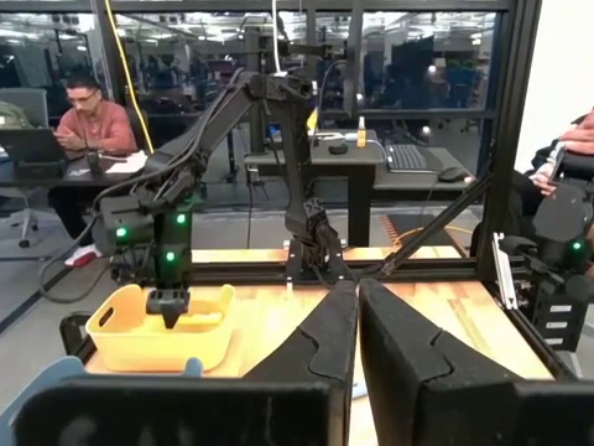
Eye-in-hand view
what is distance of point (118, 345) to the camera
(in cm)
60.0 centimetres
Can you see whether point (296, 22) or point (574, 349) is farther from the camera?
Point (296, 22)
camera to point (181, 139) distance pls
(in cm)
60.4 centimetres
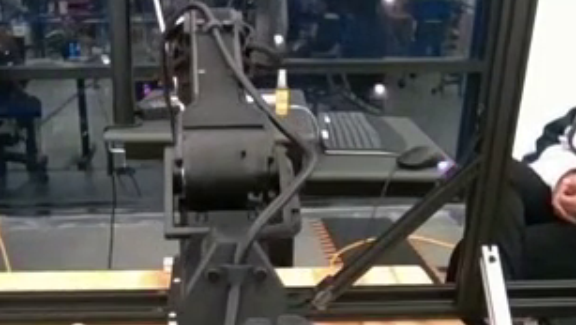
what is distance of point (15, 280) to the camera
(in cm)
89.2 centimetres
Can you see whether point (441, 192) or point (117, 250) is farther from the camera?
Point (117, 250)
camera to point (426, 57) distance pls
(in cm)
373.3 centimetres
